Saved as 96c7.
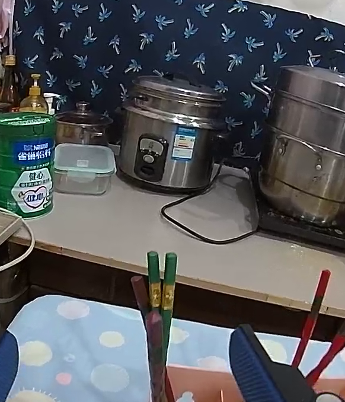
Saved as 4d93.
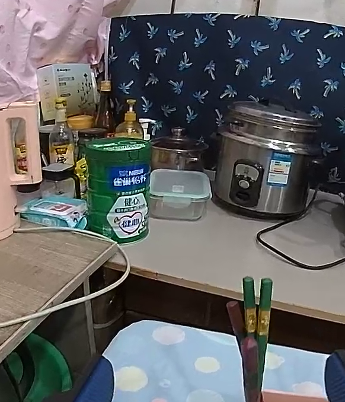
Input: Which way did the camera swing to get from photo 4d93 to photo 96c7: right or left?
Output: right
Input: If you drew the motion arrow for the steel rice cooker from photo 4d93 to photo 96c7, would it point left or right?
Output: left
